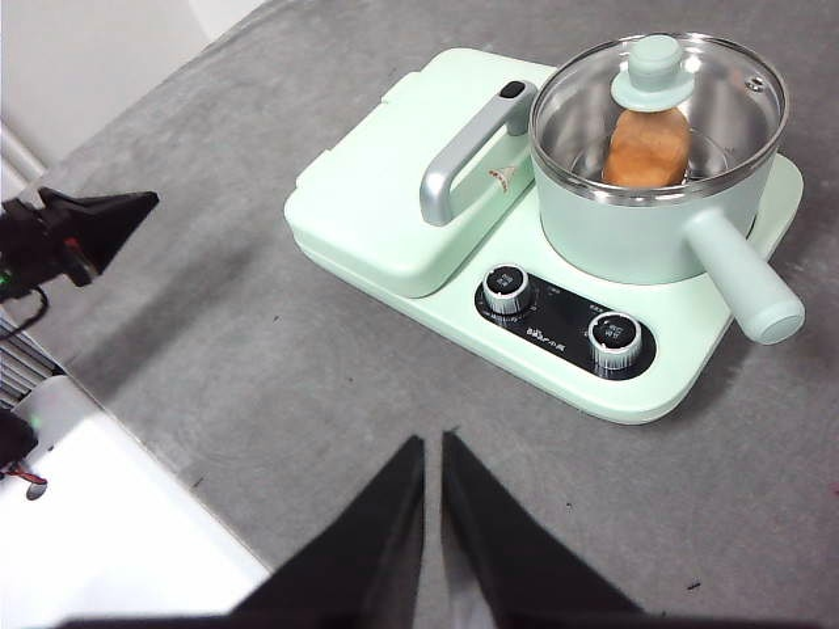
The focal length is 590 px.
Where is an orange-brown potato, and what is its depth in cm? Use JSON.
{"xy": [650, 143], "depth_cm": 37.8}
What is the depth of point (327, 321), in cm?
53.6
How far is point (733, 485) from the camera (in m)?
0.38
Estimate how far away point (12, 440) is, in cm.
51.1
